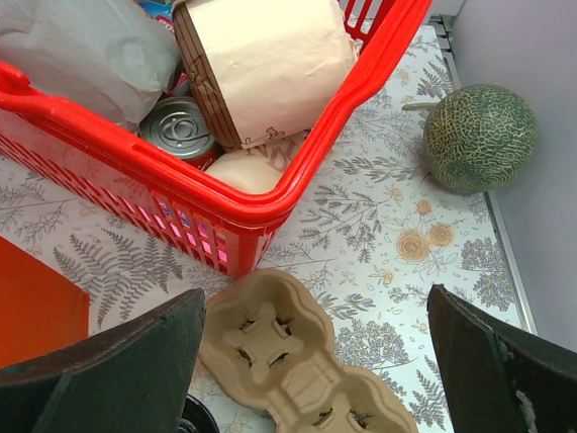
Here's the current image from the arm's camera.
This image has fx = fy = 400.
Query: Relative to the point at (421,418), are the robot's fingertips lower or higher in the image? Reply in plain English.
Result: In the image, the robot's fingertips appear higher than the point at (421,418).
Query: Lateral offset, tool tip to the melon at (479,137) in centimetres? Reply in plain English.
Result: The left/right displacement of the melon at (479,137) relative to the tool tip is 16.2cm to the right.
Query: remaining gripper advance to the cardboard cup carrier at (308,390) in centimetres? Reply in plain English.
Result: For the fingertips to be even with the cardboard cup carrier at (308,390), the arm must advance 3.5cm.
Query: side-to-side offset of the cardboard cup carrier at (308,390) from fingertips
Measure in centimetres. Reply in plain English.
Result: Measured sideways from the fingers, the position of the cardboard cup carrier at (308,390) is 0.8cm to the left.
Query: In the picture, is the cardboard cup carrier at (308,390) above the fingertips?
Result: No.
